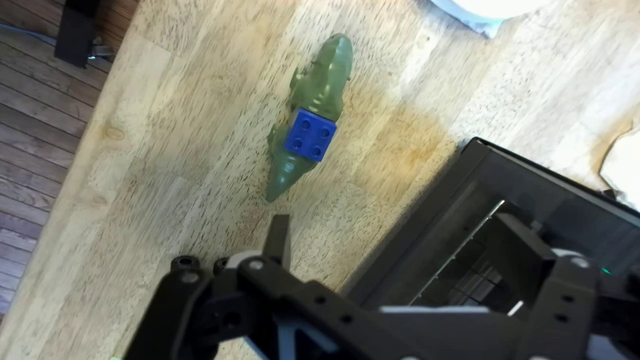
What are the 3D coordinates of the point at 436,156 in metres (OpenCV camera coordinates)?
(0.126, -0.026, 0.397)

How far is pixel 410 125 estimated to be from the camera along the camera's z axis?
0.378m

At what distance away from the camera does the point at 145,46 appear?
311 mm

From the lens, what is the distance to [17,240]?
129.3cm

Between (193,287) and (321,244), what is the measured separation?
1.038 feet

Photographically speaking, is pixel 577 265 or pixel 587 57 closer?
pixel 577 265

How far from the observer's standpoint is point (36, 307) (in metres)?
0.379

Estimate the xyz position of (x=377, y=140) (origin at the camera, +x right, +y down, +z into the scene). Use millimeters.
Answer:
(59, -41, 378)

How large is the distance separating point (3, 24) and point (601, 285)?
141.7 centimetres

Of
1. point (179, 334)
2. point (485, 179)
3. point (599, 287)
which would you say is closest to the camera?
point (179, 334)

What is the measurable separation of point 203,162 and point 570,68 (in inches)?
15.22

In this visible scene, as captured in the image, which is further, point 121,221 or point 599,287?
point 121,221

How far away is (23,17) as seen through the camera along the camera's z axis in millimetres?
1043

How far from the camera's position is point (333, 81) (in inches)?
11.75

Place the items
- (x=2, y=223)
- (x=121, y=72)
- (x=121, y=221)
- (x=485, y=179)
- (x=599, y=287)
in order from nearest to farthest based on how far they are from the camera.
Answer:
(x=599, y=287) < (x=121, y=72) < (x=485, y=179) < (x=121, y=221) < (x=2, y=223)

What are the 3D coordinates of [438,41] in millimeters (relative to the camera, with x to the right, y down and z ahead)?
(112, -131, 349)

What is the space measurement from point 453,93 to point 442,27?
2.54 inches

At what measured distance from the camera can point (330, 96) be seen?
0.301 m

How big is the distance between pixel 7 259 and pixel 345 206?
147.9cm

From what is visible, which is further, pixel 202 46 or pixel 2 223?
pixel 2 223

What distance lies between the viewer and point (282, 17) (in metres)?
0.318

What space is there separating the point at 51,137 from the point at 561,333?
56.63 inches

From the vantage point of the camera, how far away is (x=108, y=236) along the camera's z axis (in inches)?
14.37
